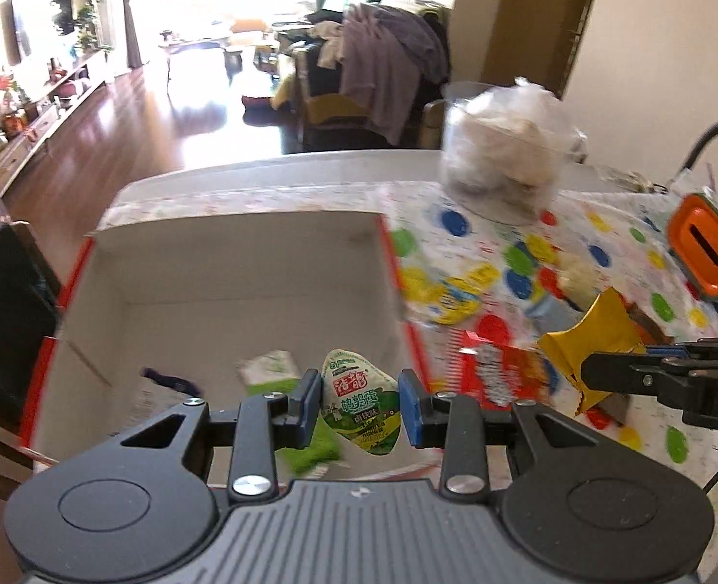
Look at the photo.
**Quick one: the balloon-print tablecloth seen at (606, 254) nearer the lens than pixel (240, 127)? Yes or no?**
yes

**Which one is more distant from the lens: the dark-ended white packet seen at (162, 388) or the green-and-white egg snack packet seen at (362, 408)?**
dark-ended white packet

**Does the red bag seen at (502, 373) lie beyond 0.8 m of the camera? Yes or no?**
no

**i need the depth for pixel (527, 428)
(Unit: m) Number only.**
0.079

